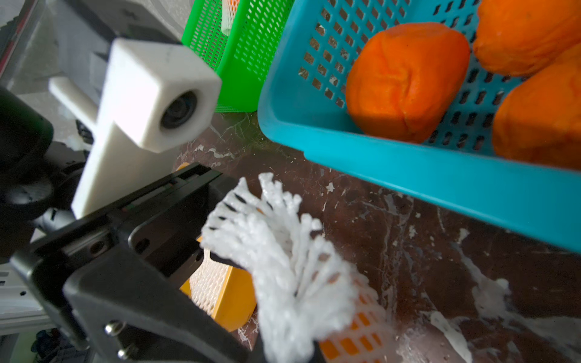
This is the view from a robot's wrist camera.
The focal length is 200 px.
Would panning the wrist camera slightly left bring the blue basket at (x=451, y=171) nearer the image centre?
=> no
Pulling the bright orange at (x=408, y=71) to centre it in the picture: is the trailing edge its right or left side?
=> right
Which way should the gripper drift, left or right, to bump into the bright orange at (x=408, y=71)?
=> right
